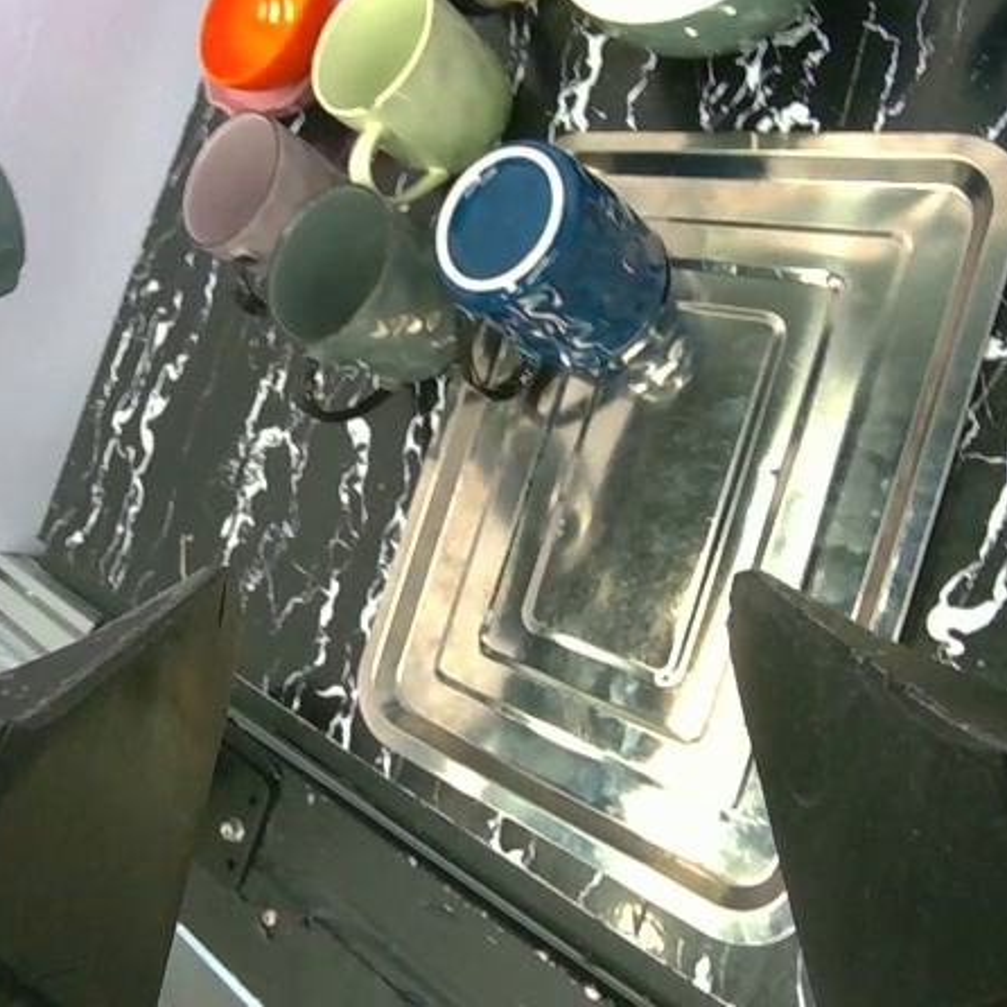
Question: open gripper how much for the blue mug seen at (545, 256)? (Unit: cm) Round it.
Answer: 8 centimetres

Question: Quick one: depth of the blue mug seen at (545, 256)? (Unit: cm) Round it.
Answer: 38 centimetres

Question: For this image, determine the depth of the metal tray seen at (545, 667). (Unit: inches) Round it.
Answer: 17 inches

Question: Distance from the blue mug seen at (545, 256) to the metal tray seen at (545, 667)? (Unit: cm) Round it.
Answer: 20 centimetres

